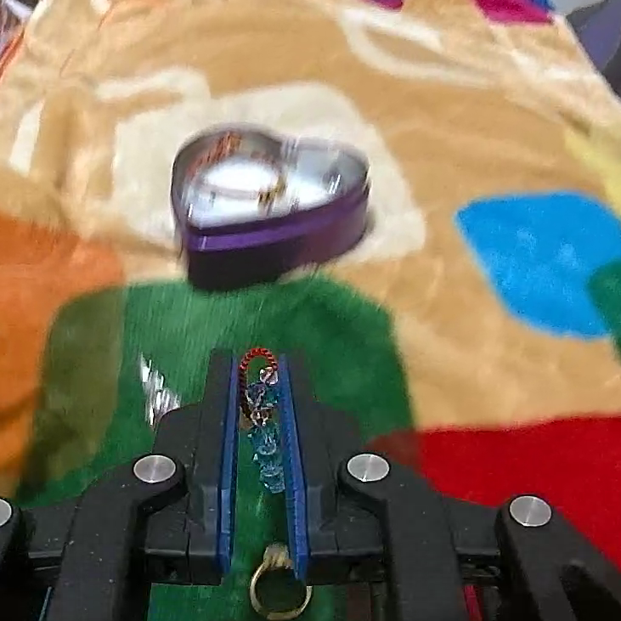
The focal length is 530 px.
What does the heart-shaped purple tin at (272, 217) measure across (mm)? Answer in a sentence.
The heart-shaped purple tin at (272, 217) has a width of 92 mm.
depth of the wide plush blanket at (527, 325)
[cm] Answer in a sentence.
The wide plush blanket at (527, 325) has a depth from the camera of 20.1 cm.
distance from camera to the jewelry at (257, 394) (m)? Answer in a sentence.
In this image, the depth of the jewelry at (257, 394) is roughly 0.114 m.
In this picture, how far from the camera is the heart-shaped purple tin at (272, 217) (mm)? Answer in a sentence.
The heart-shaped purple tin at (272, 217) sits 223 mm from the camera.
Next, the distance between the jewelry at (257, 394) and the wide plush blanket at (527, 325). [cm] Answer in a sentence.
Measured point to point, the jewelry at (257, 394) and the wide plush blanket at (527, 325) are 14.6 cm apart.
